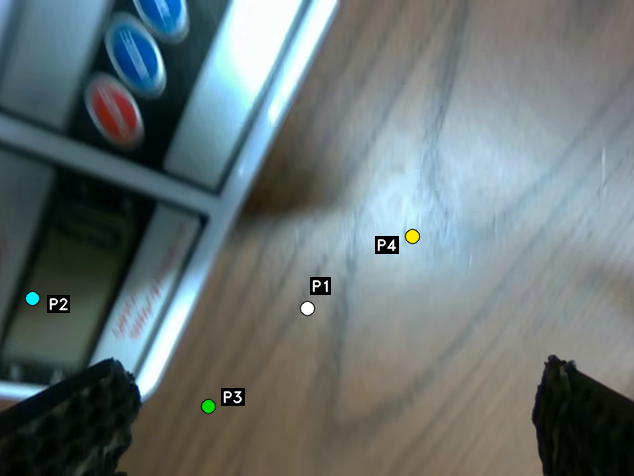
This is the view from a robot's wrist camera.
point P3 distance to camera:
17 centimeters
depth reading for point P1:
16 centimeters
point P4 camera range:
16 centimeters
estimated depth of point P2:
12 centimeters
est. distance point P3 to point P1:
5 centimeters
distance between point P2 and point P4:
12 centimeters
